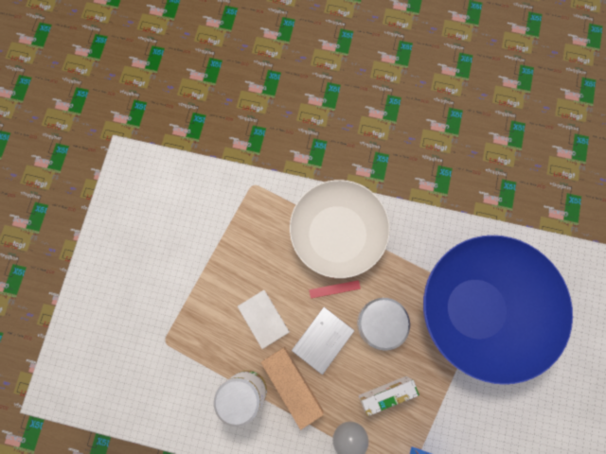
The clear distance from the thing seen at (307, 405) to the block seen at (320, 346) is 0.7 cm.
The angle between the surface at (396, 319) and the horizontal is 0 deg.
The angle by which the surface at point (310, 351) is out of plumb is 90 deg.
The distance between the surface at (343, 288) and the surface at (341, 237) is 9.0 cm.
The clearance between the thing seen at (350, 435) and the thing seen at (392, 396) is 2.0 cm.
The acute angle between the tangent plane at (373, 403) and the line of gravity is 89 deg.
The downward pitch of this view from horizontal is 79 deg.
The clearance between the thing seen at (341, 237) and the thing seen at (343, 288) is 2.1 cm.
